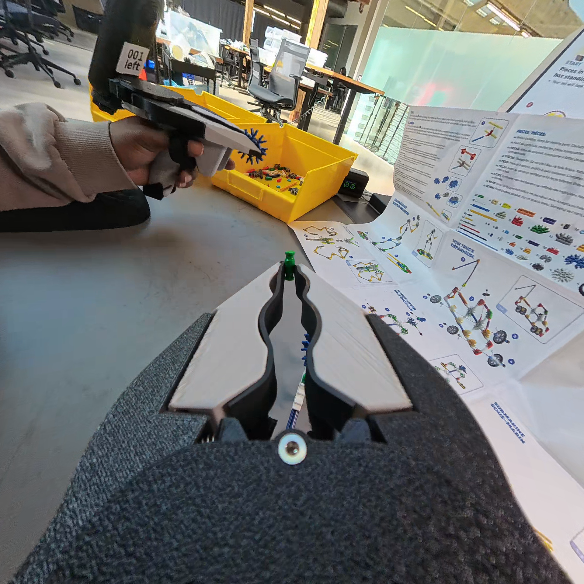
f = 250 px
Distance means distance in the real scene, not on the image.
A straight line from pixel 103,348 to pixel 559,468 would be 0.44 metres long.
Pixel 432,254 appears at a camera distance of 0.41 metres.
From the lens, pixel 427,12 is about 3.94 metres away.
Seen from the camera, pixel 103,348 lies at a depth of 0.21 metres.
Along the camera's viewing axis, pixel 182,211 is 0.40 metres out.
